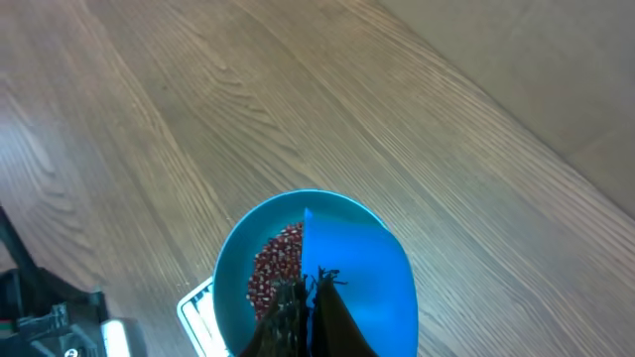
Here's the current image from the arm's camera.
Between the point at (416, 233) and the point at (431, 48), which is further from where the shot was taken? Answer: The point at (431, 48).
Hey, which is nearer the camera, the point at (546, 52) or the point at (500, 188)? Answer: The point at (546, 52).
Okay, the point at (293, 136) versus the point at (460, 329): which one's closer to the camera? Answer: The point at (460, 329).
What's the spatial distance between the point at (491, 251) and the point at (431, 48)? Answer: 29.7 cm.
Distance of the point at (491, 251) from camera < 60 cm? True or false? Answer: True.
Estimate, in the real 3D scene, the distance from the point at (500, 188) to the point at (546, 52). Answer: 15.8 cm.
